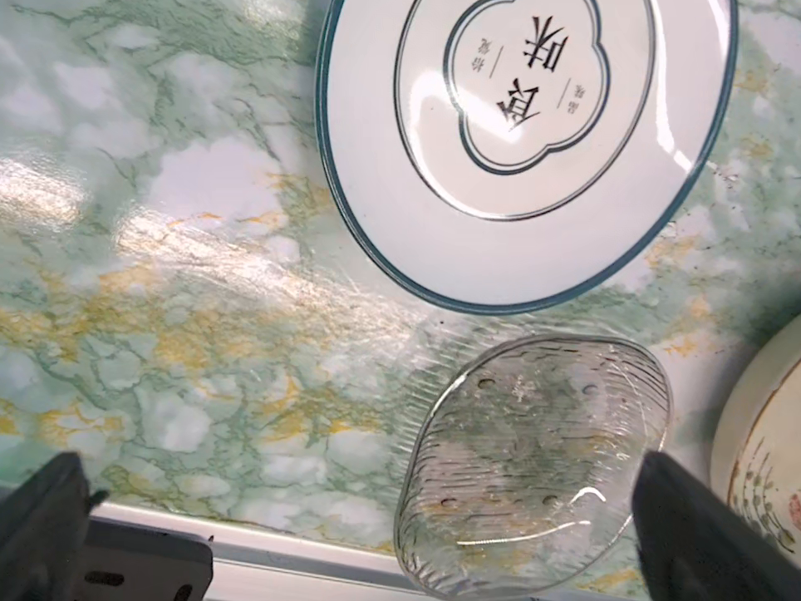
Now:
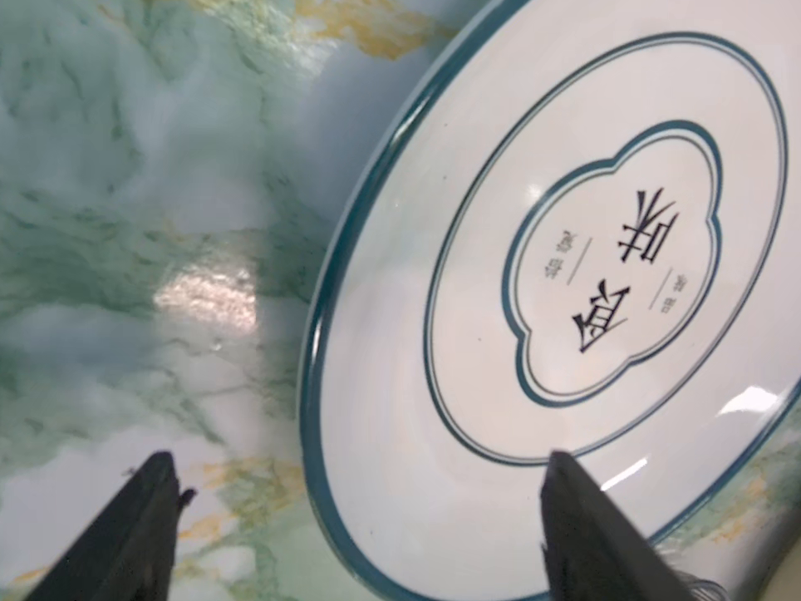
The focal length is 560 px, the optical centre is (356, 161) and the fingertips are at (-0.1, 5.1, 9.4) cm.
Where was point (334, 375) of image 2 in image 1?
[335, 112]
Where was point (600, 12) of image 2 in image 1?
out of view
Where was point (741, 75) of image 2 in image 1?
out of view
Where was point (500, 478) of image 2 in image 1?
[457, 218]
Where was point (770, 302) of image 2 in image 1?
[660, 120]
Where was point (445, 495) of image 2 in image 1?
[416, 214]
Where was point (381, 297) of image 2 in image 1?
[362, 67]
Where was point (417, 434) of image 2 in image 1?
[397, 170]
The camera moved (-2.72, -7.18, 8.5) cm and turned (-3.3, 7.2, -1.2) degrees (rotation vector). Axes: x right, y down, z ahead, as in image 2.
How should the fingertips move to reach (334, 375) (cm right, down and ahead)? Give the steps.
Same point in image 1: (335, 112)
Lens distortion: small
Corrected for the turn = (335, 112) rotated by (3.3, -7.2, 1.2) degrees = (265, 77)
Shift in y = 77 - 375 = -298 px
Pixels from centre = 77 - 161 = -84 px
Depth = (focal length * move down - pixels from centre * move ahead) / shift = (560 * (-7.18) - (-84) * 8.5) / (-298) = (-4020.8 - (-714)) / (-298) = -3306.8 / (-298) = 11.1 cm
Right of the camera ≈ -0.4 cm
Down from the camera ≈ 4.0 cm
From the fingertips = (right, down, depth) - fingertips = (-0.4, 4.0, 11.1) - (-0.1, 5.1, 9.4) = (-0.3, -1.1, 1.7) cm
Between the fingers? no
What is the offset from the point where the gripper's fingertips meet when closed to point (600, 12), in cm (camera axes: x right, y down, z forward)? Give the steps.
Same point in image 1: out of view, so can't triangulate
Depth ≈ 10.8 cm
Right of the camera ≈ 4.7 cm
Down from the camera ≈ -2.7 cm
From the fingertips = (right, down, depth) - fingertips = (4.7, -2.7, 10.8) - (-0.1, 5.1, 9.4) = (4.8, -7.8, 1.4) cm
Between the fingers? no
